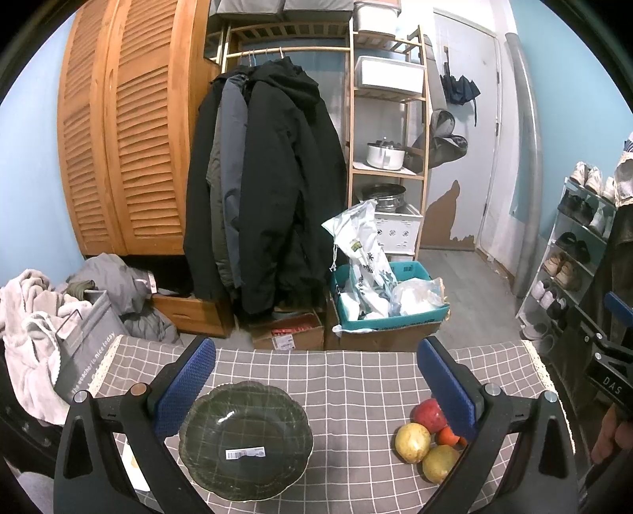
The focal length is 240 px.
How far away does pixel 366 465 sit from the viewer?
0.304m

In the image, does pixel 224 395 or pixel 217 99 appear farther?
pixel 217 99

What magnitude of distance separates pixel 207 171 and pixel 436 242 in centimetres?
177.4

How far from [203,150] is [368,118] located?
0.758 meters

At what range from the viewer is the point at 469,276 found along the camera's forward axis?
1493mm

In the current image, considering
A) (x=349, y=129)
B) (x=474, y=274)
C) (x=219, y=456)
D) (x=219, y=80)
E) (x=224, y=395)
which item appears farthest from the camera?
(x=474, y=274)

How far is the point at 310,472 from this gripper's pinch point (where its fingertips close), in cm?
34.4

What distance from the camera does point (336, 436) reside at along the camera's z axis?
0.349 meters

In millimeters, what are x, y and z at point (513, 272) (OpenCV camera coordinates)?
(1546, 41, 1426)

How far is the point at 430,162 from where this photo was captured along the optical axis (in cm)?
84.5

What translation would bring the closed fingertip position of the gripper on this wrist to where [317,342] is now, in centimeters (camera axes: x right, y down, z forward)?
(0.8, 25.2, 75.4)

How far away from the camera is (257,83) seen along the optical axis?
521 mm

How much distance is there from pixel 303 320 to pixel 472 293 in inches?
44.62

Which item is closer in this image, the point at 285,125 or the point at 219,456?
the point at 219,456

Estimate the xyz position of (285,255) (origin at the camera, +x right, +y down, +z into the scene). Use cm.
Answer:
(-9.5, -3.6, 77.3)

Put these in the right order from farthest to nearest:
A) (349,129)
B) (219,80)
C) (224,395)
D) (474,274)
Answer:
(474,274) → (349,129) → (219,80) → (224,395)

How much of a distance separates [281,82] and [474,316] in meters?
1.425

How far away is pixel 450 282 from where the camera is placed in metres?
1.427

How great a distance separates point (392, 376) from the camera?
474 mm

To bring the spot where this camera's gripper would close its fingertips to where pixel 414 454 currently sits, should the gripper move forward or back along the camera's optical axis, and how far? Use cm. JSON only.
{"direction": "forward", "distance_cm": 15.6}

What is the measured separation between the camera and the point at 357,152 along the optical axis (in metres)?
1.021

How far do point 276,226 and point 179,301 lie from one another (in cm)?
59.4

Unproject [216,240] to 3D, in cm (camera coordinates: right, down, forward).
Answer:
(-28.7, -7.5, 66.1)

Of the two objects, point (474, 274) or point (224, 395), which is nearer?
point (224, 395)

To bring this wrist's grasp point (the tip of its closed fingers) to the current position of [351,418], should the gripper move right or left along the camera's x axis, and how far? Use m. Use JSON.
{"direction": "right", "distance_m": 0.069}

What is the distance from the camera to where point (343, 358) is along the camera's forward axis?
19.76 inches

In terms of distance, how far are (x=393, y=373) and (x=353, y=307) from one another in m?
0.289
